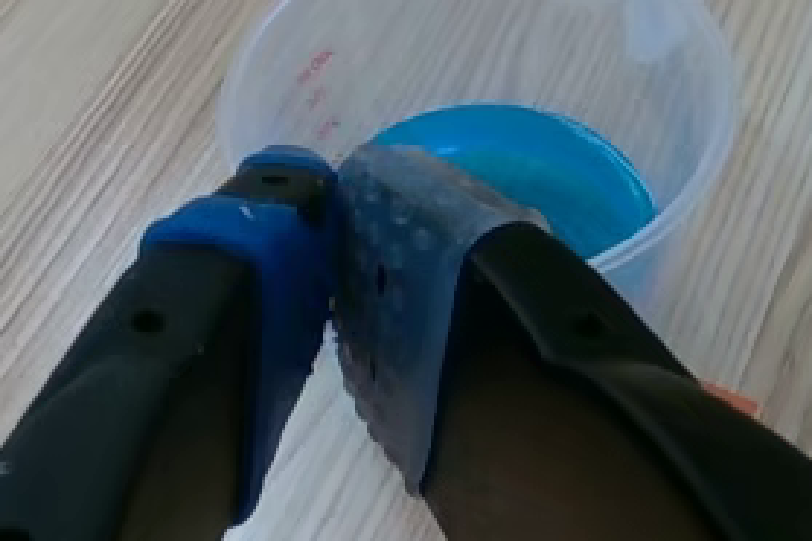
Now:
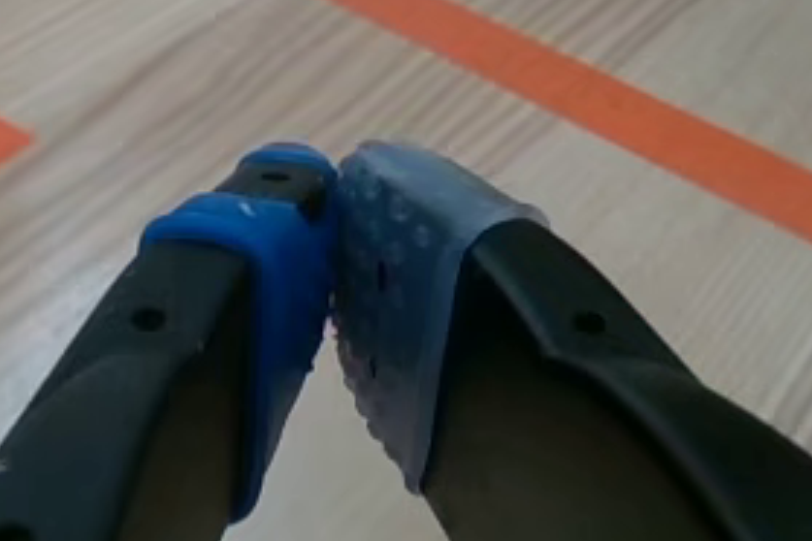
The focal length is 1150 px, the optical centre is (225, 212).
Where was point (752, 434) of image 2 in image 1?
on the gripper
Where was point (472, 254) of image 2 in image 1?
on the gripper
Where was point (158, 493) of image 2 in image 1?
on the gripper
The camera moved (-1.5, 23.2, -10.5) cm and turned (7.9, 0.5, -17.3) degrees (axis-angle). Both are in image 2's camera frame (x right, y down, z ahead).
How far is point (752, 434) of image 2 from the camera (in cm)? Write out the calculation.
In image 1: it moves with the camera, so can't triangulate
Estimated depth ≈ 8.8 cm
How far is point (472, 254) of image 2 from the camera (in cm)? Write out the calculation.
In image 1: it moves with the camera, so can't triangulate
Estimated depth ≈ 11.7 cm
